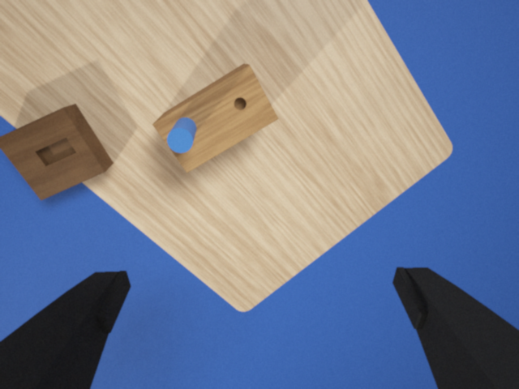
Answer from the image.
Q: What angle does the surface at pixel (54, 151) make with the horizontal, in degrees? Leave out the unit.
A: 0
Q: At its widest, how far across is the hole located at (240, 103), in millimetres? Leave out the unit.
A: 9
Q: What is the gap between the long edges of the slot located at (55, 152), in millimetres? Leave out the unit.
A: 14
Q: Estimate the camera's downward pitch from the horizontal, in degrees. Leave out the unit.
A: 67
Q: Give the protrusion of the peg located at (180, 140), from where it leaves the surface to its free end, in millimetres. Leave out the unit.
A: 42
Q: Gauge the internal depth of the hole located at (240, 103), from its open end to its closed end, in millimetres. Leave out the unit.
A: 8
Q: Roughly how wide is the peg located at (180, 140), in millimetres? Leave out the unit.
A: 16
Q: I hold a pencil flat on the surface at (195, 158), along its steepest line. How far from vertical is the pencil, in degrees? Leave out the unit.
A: 90
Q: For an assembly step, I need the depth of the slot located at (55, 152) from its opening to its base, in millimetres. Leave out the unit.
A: 6
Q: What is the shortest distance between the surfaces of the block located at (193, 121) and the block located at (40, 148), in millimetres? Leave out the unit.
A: 64
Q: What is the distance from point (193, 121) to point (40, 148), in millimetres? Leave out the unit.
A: 136
